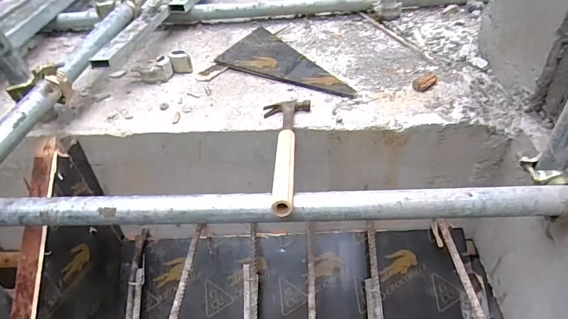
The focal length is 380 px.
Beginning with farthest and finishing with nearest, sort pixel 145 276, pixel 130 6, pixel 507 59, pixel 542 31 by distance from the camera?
pixel 130 6
pixel 145 276
pixel 507 59
pixel 542 31

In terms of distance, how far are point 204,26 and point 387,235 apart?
2.730 feet

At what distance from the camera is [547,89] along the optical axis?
725 millimetres

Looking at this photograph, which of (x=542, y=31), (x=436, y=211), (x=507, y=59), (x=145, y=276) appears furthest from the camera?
(x=145, y=276)

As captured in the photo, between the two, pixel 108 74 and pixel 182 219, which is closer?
pixel 182 219

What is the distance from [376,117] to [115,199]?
0.534 metres

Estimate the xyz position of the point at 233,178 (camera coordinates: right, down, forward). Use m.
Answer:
(-0.118, 0.045, 0.888)

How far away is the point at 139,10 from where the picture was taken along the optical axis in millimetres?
1124

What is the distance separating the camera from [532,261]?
74.1cm

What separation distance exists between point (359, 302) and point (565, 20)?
0.741 metres

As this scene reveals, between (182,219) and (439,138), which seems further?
(439,138)

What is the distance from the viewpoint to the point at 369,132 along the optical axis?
805 millimetres

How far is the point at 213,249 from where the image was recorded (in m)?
1.022

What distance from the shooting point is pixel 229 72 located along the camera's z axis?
38.55 inches

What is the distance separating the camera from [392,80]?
916 mm

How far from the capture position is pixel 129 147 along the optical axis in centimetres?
84.3

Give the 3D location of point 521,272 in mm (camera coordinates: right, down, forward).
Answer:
(489, 233, 784)

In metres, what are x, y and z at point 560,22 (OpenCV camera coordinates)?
(0.478, -0.237, 0.657)

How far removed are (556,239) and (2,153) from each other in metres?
0.971

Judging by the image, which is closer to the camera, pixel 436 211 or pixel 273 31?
pixel 436 211

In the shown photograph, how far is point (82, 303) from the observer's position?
83.3 centimetres

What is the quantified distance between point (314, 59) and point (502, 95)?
18.01 inches

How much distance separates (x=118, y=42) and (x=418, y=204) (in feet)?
2.512
